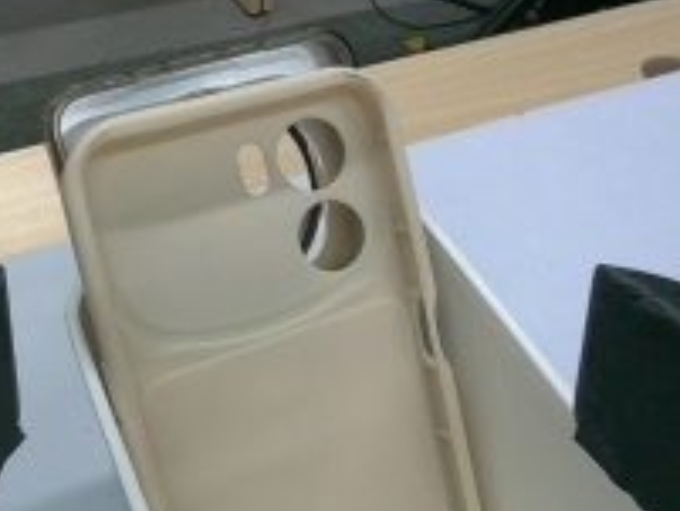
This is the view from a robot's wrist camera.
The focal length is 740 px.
Does the camera see the spot at (390,387) at a greater distance than the spot at (455,160)?
[A] No [B] Yes
Answer: A
Distance between the spot at (282,373) and the beige phone case @ (292,357) please
Answer in inches.
Answer: 0.2 inches
Range to the beige phone case @ (292,357)?
[A] 3.9 inches [B] 7.1 inches [C] 1.1 inches [D] 2.1 inches
Answer: B
What's the 3D distance the spot at (42,5) to the spot at (515,495)?
[A] 16.9 inches [B] 35.0 inches [C] 72.7 inches
Answer: C
